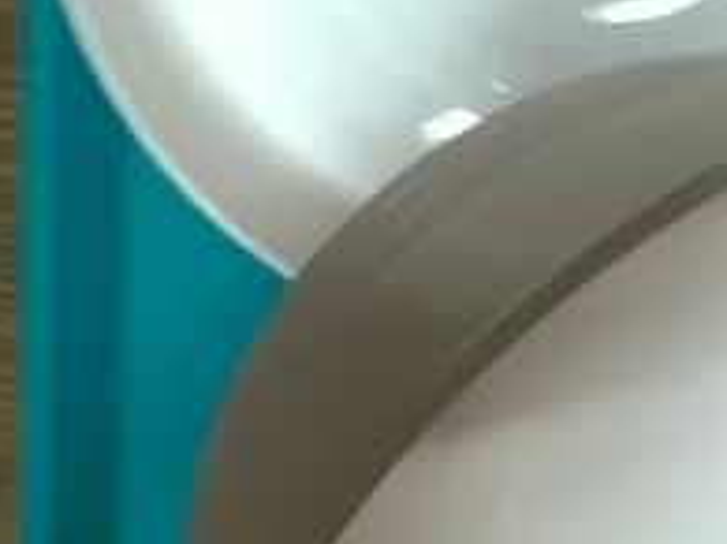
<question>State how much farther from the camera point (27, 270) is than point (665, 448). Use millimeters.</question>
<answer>85 mm</answer>
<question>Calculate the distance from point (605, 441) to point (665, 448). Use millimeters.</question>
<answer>7 mm</answer>
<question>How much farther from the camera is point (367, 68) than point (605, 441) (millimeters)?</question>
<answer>75 mm</answer>
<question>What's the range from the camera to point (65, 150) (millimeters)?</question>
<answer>219 mm</answer>
